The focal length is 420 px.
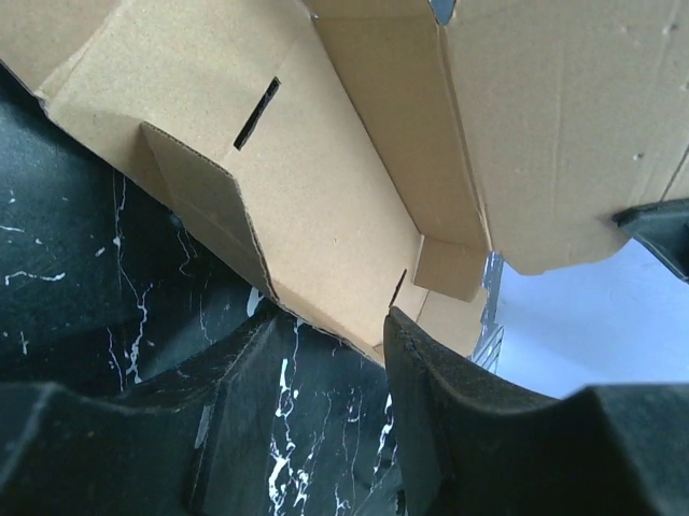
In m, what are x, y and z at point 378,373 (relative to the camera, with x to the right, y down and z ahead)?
(0.030, 0.081, 0.303)

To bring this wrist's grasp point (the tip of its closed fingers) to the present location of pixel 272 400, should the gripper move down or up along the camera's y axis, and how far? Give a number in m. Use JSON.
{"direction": "down", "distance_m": 0.023}

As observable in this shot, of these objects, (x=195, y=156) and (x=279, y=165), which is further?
(x=279, y=165)

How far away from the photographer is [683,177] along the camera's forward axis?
0.20 metres

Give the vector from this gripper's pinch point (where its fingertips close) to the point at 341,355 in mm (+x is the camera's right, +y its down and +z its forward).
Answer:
(5, 37, 100)

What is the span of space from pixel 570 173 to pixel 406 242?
11.1 cm

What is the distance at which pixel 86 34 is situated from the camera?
9.8cm

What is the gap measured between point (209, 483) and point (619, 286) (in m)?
0.69

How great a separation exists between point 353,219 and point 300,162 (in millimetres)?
54

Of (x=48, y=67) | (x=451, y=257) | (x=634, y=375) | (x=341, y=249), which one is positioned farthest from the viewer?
(x=634, y=375)

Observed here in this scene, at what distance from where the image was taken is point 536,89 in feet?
0.49

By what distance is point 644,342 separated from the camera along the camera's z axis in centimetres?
60.8

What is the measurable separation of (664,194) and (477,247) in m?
0.10

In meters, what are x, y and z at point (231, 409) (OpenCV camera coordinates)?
(-0.020, 0.028, 0.078)

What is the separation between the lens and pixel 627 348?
0.62 metres

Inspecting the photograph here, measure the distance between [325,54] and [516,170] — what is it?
10.0 centimetres

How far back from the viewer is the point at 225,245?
0.390ft

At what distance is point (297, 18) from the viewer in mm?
153

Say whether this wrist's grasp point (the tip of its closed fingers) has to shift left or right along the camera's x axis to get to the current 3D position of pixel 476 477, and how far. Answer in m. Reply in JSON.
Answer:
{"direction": "right", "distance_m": 0.021}

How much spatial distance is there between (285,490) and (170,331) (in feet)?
0.44

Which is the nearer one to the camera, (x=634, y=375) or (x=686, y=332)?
(x=686, y=332)

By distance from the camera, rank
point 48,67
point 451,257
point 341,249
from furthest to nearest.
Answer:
point 451,257, point 341,249, point 48,67

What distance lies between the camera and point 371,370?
0.956 feet

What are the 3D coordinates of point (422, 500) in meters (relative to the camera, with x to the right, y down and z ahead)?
(0.016, 0.046, 0.080)

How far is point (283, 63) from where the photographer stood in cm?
15.2

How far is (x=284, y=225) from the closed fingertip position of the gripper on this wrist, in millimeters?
45

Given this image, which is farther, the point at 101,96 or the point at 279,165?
the point at 279,165
